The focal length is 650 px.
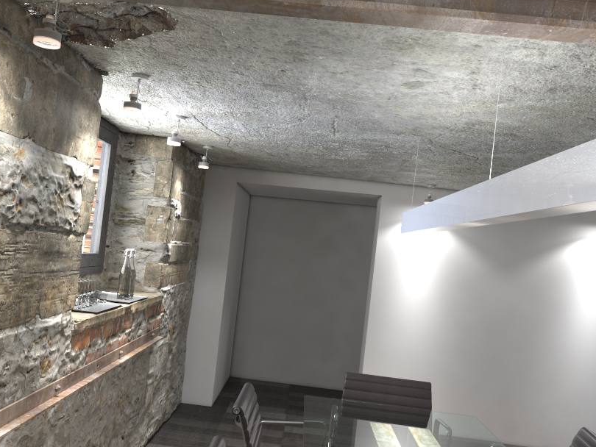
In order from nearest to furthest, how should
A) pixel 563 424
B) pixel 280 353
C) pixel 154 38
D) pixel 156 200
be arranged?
1. pixel 154 38
2. pixel 156 200
3. pixel 563 424
4. pixel 280 353

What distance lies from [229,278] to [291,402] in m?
1.35

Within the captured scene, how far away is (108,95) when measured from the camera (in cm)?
328

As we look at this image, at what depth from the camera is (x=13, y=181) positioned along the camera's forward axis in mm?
2052

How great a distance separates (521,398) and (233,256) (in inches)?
113

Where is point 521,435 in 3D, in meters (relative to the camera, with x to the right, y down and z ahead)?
(1.93, 1.84, 5.70)

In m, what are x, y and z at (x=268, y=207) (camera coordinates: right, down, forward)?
(-0.32, -0.17, 7.18)

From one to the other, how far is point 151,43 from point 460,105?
4.19ft

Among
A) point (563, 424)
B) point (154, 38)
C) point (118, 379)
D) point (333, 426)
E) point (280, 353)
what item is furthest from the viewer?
point (280, 353)

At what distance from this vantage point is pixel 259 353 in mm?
7115

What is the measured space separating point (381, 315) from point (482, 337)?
891 millimetres

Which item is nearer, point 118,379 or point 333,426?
point 333,426

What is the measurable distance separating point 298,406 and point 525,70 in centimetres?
459

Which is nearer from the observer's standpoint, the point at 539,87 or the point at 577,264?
the point at 539,87

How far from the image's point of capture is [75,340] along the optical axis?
280 cm

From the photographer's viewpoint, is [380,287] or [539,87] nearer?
[539,87]

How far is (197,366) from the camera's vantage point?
576 cm

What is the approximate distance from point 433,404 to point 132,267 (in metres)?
3.15

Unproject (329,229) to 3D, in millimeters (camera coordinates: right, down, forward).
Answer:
(340, 69, 7160)

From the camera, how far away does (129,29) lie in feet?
7.29

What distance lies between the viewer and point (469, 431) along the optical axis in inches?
124

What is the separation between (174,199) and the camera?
4583 mm

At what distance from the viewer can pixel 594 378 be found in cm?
571
